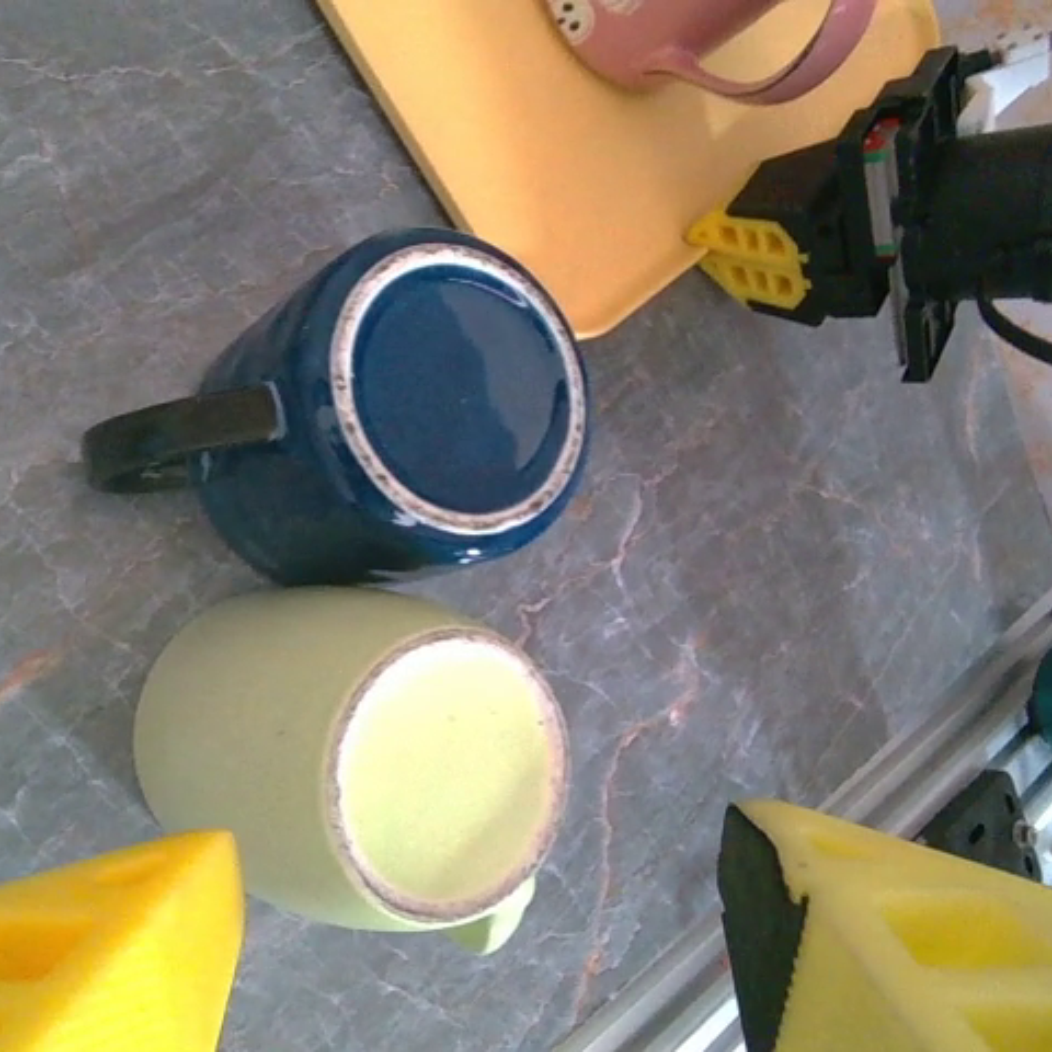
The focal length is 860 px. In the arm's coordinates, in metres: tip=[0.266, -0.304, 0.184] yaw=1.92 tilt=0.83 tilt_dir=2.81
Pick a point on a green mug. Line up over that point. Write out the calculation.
Green mug: pixel (248, 724)
Where the gripper would land: (171, 753)
Error right in the picture ≈ 0.007 m
Error up in the picture ≈ 0.008 m
Picture right, in the arm's axes = (cos(yaw), sin(yaw)) = (cos(1.92), sin(1.92)) = (-0.342, 0.940)
Picture up, in the arm's axes = (-sin(yaw), cos(yaw)) = (-0.940, -0.342)
Move = error right * picture right + error up * picture up = 0.007 * (-0.342, 0.940) + 0.008 * (-0.940, -0.342) = (-0.010, 0.004) m
Goal = tip + move = (0.266, -0.304) + (-0.010, 0.004) = (0.256, -0.300) m
Distance to move = sqrt((-0.010)^2 + 0.004^2) = 0.011 m
Lined up before the move (within 0.02 m)? 0.011 < 0.02, so yes
